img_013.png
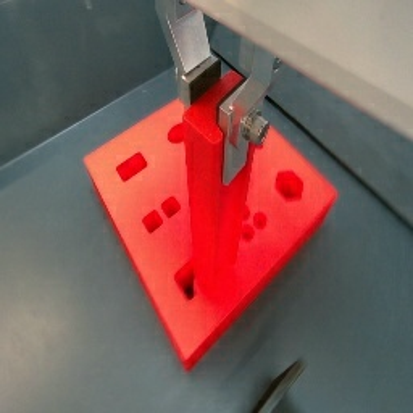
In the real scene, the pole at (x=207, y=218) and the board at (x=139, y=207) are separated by 0.146 m, point to point.
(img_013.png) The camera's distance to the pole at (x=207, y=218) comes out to 0.165 m.
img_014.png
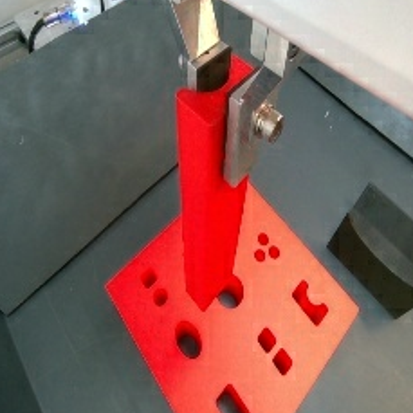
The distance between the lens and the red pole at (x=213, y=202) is 0.155 m.
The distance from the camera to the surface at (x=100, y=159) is 0.414 m.
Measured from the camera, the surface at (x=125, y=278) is 0.360 m away.
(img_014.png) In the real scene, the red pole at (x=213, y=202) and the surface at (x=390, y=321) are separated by 0.376 m, point to point.
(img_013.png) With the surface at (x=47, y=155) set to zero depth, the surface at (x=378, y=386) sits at -0.134 m.
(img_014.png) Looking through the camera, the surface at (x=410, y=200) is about 0.487 m away.
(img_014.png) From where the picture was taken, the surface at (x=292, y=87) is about 0.600 m away.
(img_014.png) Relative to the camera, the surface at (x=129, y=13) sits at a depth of 0.468 m.
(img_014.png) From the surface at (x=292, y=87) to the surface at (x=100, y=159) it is 0.411 m.
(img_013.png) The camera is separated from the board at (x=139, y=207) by 0.290 m.
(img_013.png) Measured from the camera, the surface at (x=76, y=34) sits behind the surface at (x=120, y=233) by 0.102 m.
